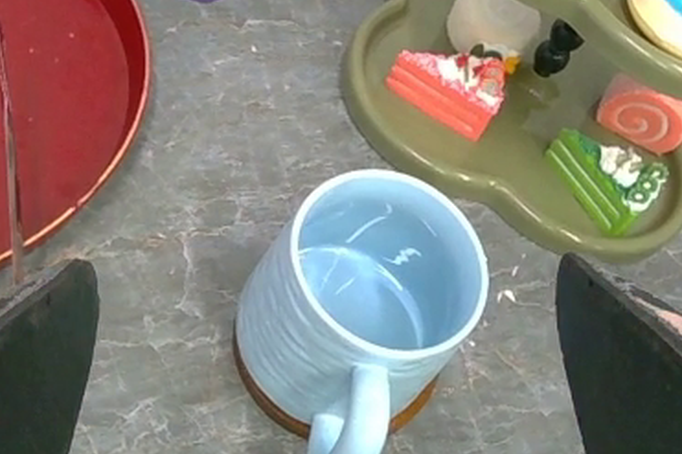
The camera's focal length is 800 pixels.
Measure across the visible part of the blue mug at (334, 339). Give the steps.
Physical size ≈ 12.9 cm
Opposite edges: (276, 419), (441, 193)
Apparent size = √((441 - 276)² + (419 - 193)²) = 280 px
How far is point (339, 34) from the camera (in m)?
0.544
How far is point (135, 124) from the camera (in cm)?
42.7
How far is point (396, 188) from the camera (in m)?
0.371
